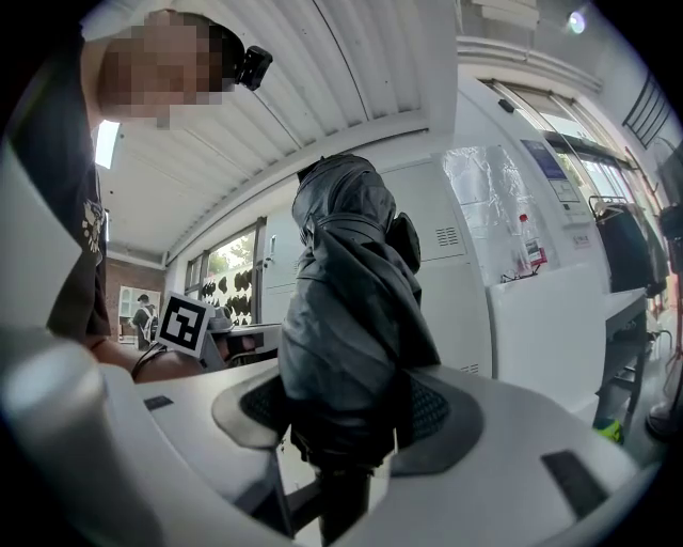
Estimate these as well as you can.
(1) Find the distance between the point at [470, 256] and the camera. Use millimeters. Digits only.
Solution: 447
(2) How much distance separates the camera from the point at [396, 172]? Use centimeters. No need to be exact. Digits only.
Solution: 60
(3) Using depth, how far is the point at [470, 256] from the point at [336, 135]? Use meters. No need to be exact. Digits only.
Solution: 1.62
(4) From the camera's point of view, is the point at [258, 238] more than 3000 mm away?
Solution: no
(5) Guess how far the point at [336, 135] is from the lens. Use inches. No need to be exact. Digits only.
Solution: 50
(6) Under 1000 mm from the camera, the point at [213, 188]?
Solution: no
